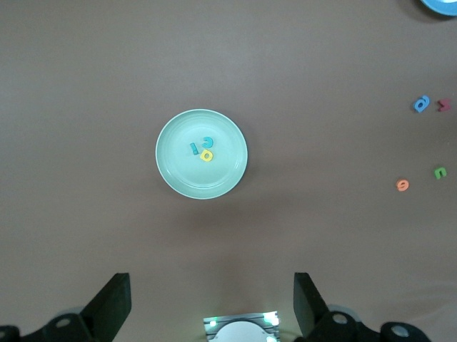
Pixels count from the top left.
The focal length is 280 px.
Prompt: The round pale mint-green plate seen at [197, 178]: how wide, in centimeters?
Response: The span of the round pale mint-green plate seen at [197, 178] from edge to edge is 19.7 centimeters.

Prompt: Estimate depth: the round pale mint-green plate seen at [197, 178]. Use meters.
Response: The distance between the lens and the round pale mint-green plate seen at [197, 178] is 0.624 meters.

